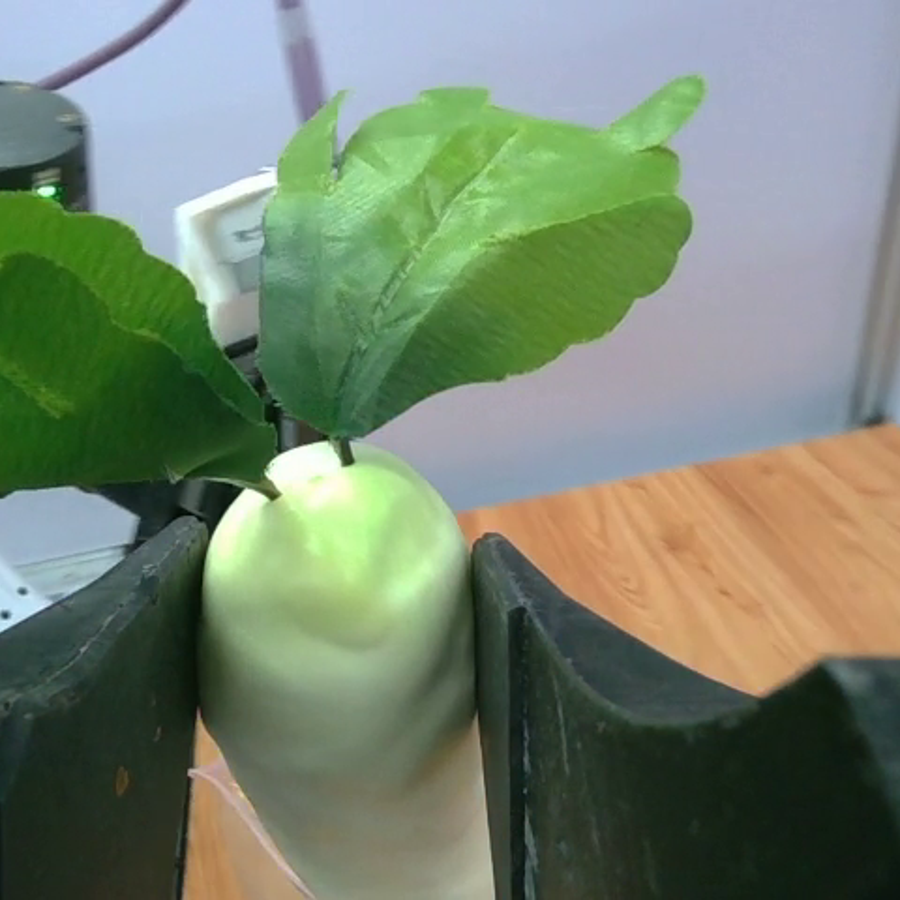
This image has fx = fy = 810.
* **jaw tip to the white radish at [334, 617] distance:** 0.04 meters
